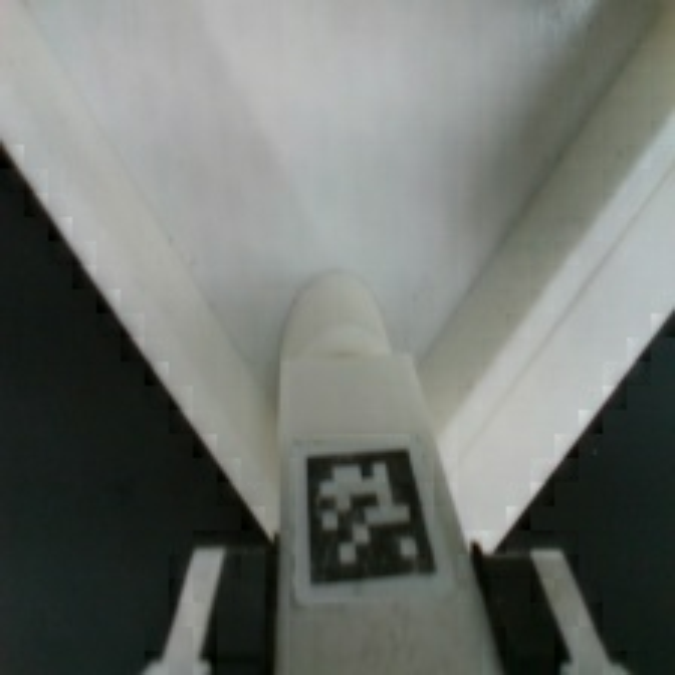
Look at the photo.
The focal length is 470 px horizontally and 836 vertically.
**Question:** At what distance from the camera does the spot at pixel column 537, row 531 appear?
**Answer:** Around 17.1 cm.

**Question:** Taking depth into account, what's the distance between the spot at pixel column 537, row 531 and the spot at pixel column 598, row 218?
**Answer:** Around 7.8 cm.

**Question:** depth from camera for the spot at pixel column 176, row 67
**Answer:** Around 12.5 cm.

